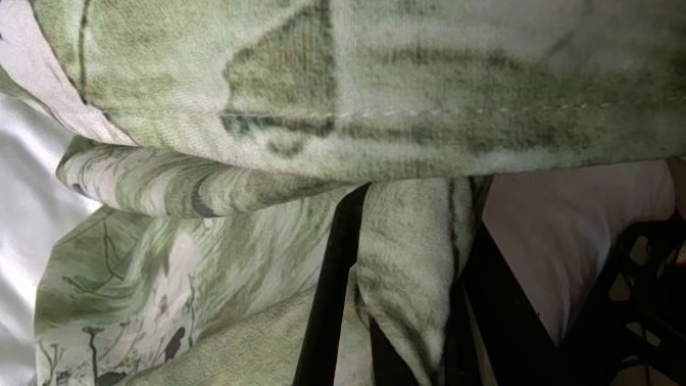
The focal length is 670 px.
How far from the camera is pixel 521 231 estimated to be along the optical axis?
0.56 meters

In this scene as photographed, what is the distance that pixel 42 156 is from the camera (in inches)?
17.72

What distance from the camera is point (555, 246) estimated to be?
22.45 inches

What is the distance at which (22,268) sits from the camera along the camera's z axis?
16.36 inches

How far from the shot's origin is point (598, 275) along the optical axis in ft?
1.93

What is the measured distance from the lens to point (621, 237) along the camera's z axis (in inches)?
24.30

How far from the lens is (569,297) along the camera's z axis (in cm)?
56.4

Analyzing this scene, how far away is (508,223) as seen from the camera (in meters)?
0.56
